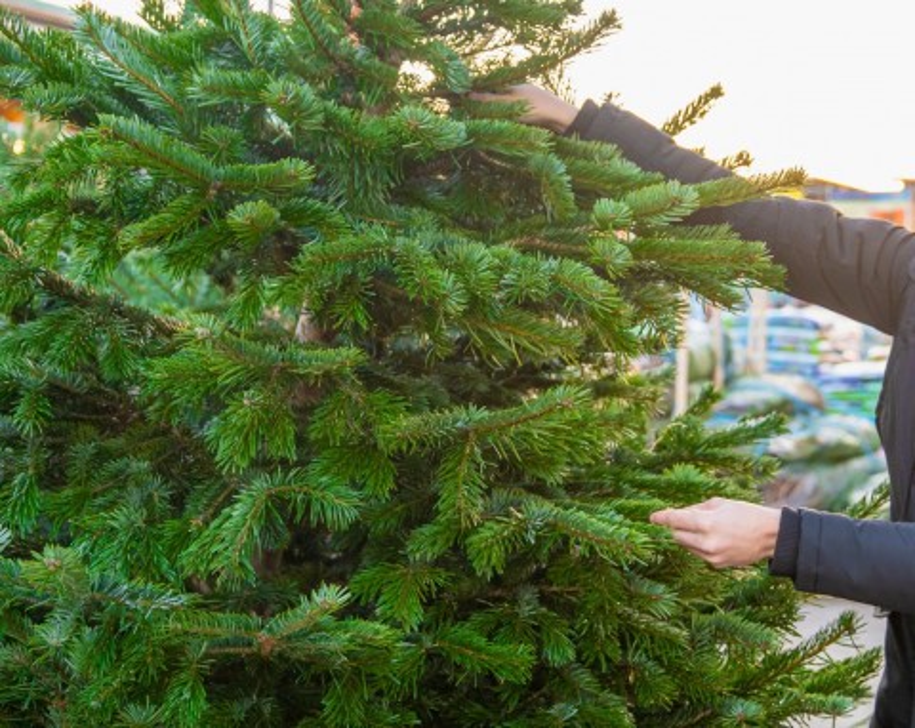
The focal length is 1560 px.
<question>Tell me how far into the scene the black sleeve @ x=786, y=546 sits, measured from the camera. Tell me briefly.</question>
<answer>The black sleeve @ x=786, y=546 appears at a camera distance of 84.4 in.</answer>
